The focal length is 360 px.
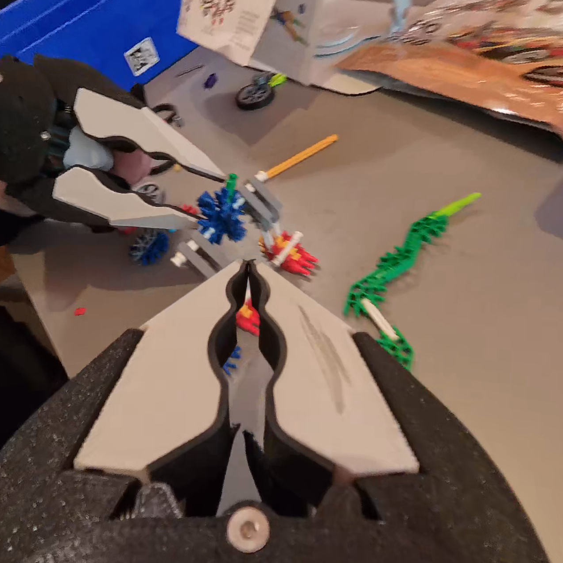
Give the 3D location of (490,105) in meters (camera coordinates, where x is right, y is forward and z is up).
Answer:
(0.163, 0.310, 0.138)

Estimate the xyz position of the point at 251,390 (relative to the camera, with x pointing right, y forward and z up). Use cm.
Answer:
(-2.2, 23.1, -7.3)

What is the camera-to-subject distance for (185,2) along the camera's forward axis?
0.362m

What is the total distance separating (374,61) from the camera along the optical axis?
38.9cm

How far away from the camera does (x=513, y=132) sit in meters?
0.319

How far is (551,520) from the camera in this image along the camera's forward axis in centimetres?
17.2

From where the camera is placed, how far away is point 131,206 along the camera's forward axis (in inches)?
8.78

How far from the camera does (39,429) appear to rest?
0.064 meters

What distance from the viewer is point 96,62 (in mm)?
446

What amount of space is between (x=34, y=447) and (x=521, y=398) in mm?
229

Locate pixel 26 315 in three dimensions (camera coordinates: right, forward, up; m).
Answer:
(-0.323, 0.418, -0.043)

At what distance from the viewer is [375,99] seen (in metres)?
0.382

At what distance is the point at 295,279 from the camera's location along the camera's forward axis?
0.903ft

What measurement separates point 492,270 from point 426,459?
8.63 inches

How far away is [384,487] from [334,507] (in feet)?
0.033

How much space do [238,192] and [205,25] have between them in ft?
0.692
